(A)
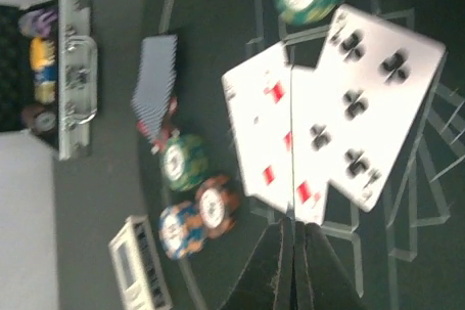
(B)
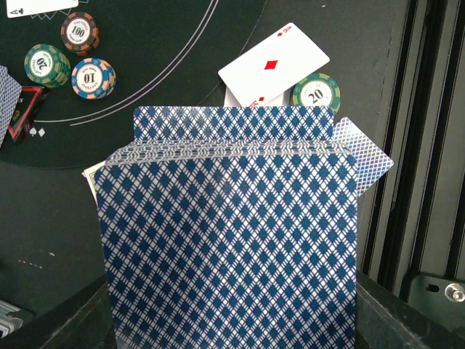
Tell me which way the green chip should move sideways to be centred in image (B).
left

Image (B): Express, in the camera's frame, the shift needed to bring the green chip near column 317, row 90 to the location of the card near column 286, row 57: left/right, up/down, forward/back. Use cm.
left: 2.4, then up: 3.4, then forward: 1.3

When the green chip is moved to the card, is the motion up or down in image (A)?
up

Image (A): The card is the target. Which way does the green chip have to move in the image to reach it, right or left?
right

